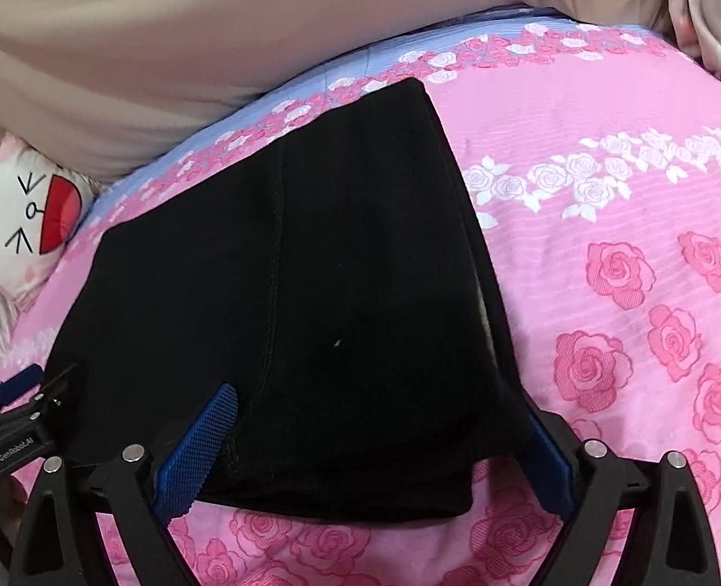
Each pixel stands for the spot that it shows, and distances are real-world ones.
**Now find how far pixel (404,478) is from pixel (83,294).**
11.6in

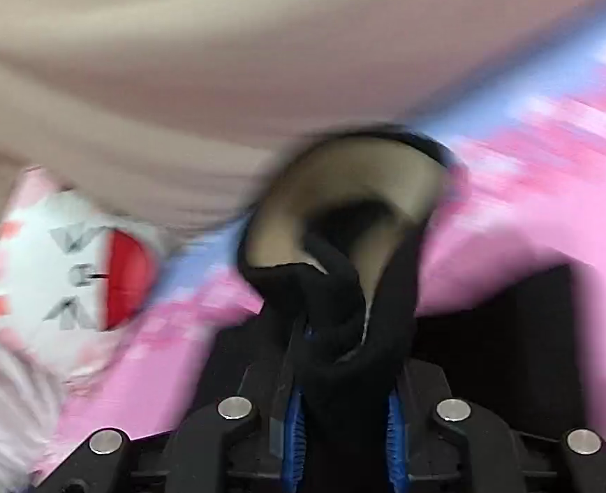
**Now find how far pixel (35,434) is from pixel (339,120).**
33.4in

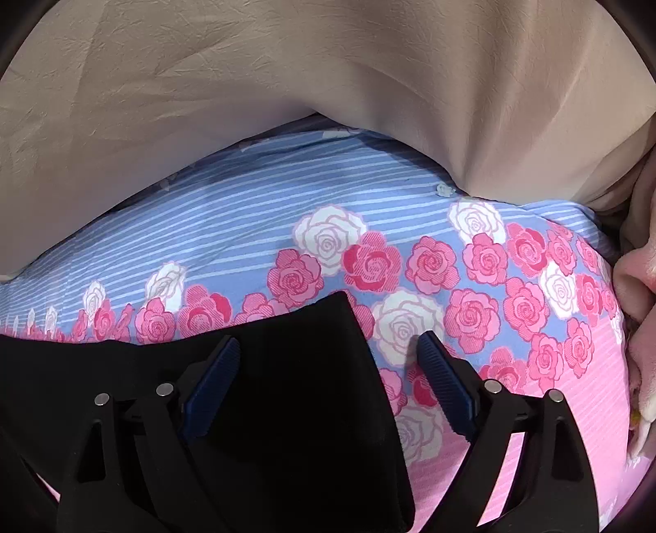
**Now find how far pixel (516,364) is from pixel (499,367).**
0.5in

